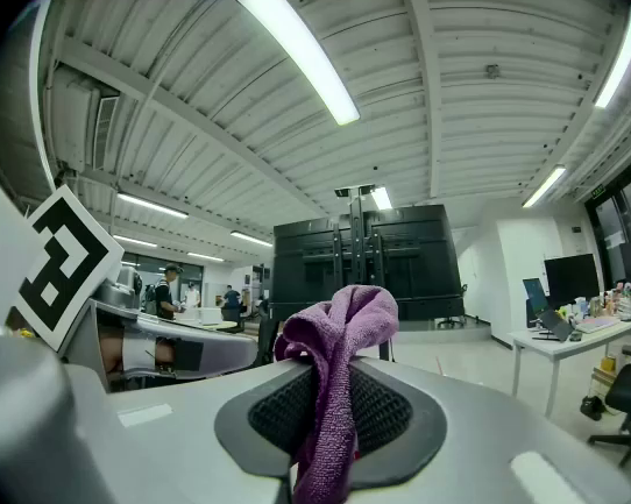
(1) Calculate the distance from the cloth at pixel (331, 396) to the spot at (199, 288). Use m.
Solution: 6.04 m
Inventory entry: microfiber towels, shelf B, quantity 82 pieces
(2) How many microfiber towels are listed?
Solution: 82 pieces
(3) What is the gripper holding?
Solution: The gripper is holding a purple cloth.
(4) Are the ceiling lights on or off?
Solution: They are on.
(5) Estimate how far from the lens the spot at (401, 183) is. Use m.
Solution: 2.53 m
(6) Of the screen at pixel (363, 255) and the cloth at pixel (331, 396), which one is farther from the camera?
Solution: The screen
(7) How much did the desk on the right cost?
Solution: Can't tell from the photo.
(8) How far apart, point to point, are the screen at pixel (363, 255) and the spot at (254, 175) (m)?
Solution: 2.26 m
